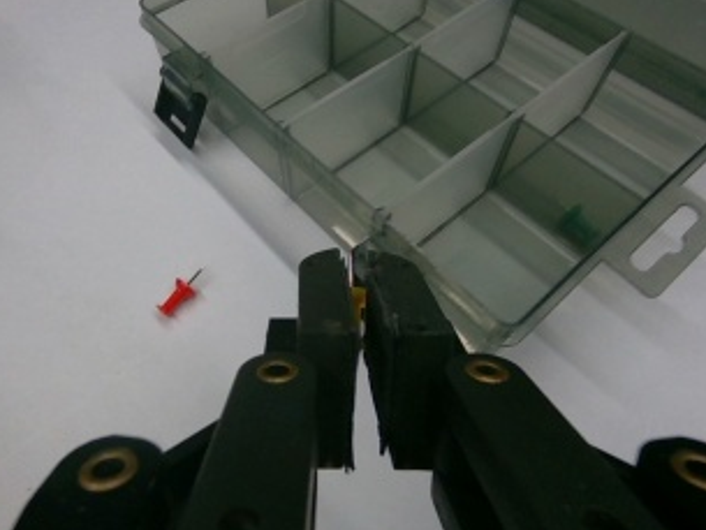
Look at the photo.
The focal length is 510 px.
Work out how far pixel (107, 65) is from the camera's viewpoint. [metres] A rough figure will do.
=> The camera is 0.24 m from pixel (107, 65).
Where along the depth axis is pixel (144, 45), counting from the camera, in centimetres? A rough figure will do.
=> 25 cm, roughly.
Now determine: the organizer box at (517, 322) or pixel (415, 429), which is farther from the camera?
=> The organizer box at (517, 322) is further.
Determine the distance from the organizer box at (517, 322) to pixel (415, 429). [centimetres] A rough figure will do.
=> Around 6 cm, point to point.
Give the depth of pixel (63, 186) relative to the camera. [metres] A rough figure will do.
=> Around 0.20 m.
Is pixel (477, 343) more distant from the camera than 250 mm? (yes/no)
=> No
